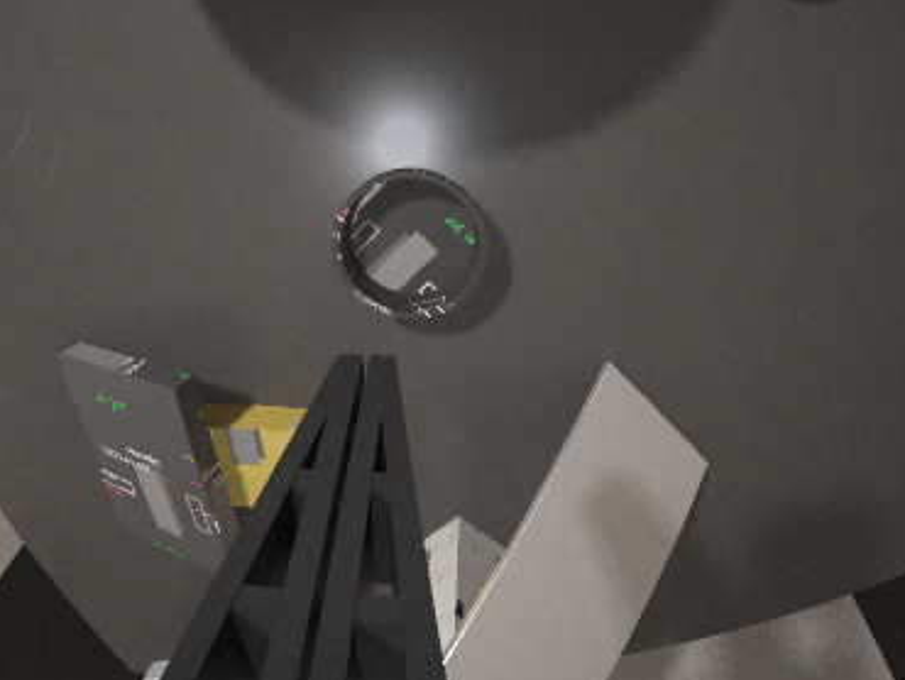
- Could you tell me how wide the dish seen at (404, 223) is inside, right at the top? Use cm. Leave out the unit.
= 5.2
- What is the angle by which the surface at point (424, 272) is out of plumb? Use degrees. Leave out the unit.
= 90
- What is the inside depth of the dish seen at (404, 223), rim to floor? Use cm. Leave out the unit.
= 1.3
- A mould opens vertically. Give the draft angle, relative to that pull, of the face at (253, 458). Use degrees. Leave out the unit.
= 90
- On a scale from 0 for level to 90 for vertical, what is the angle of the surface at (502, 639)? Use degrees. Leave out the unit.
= 46
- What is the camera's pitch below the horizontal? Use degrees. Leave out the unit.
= 62
